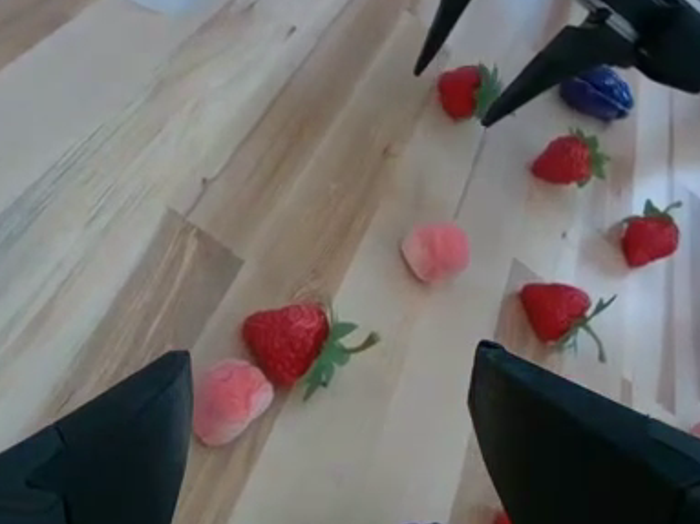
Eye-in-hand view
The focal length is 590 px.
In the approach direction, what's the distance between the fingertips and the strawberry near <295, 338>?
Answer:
10.9 cm or so.
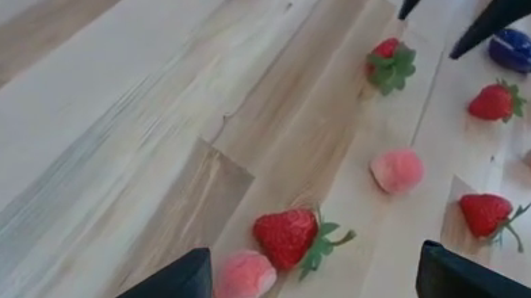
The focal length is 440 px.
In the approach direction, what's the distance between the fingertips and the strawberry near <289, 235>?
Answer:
10.9 cm or so.
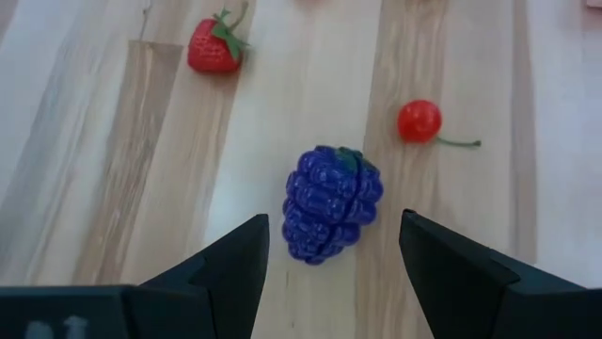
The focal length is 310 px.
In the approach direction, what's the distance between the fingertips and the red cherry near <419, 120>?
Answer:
7.7 cm or so.
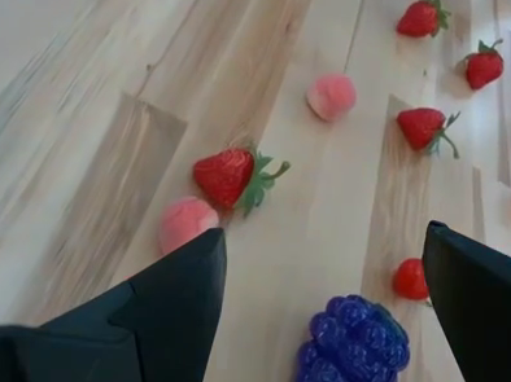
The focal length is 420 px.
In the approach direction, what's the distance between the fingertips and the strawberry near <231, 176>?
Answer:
10.7 cm or so.
